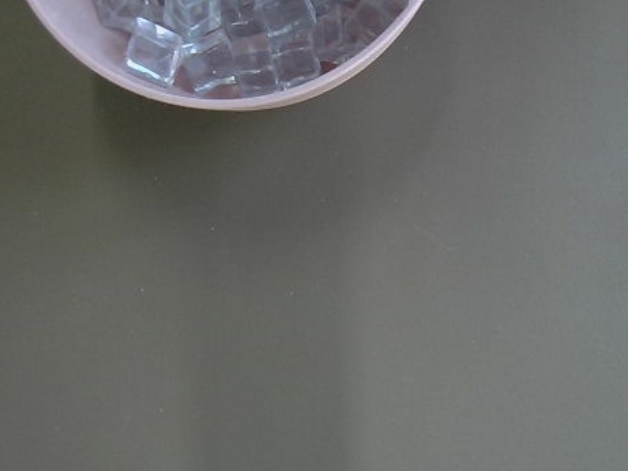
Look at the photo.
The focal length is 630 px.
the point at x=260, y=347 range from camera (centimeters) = 36
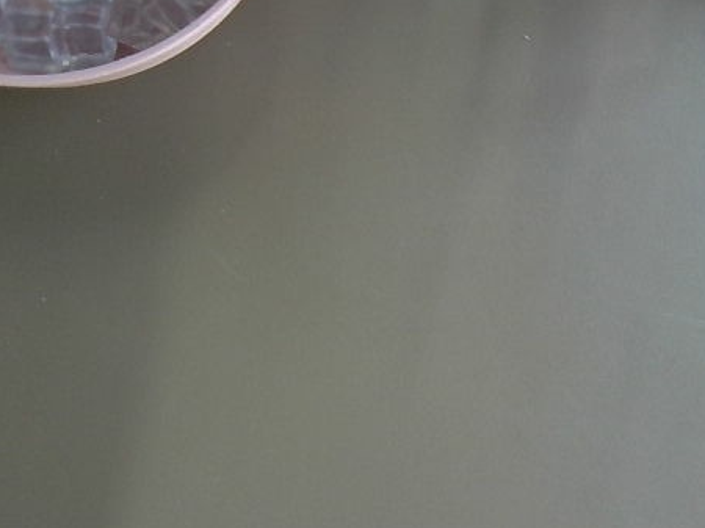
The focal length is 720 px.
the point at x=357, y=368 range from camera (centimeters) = 36
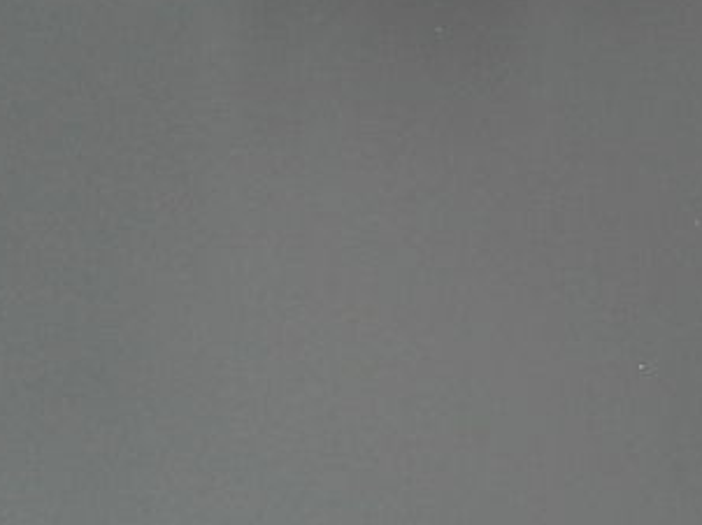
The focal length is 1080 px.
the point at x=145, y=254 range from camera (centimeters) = 36
